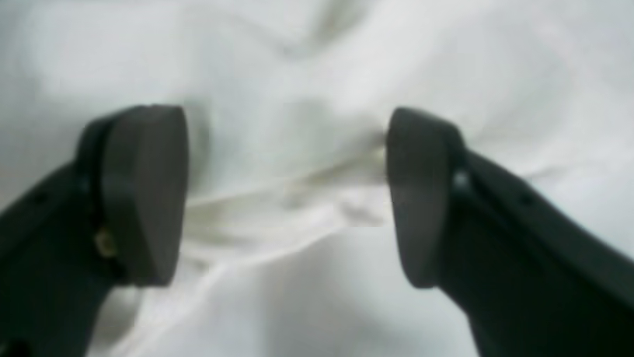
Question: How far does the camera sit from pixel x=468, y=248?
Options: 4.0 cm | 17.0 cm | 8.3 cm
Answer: 8.3 cm

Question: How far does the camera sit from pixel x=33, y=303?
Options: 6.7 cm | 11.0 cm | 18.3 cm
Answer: 6.7 cm

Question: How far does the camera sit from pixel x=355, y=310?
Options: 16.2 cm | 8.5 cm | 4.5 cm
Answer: 16.2 cm

